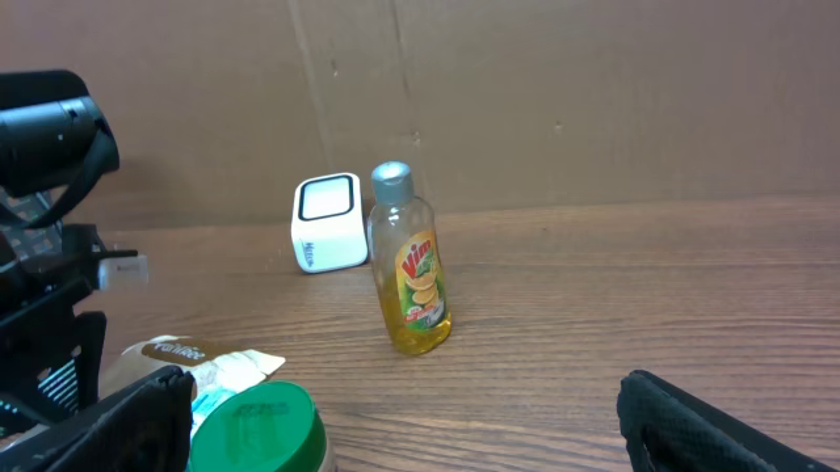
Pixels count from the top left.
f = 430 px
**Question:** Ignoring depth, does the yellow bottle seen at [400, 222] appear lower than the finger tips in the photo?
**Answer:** No

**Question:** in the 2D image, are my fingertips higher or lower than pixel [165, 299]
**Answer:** Lower

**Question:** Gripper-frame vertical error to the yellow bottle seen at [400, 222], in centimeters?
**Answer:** Down: 5.7 cm

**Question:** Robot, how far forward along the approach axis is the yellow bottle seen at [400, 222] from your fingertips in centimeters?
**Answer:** ~23.2 cm

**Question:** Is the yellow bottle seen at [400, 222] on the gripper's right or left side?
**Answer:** Left

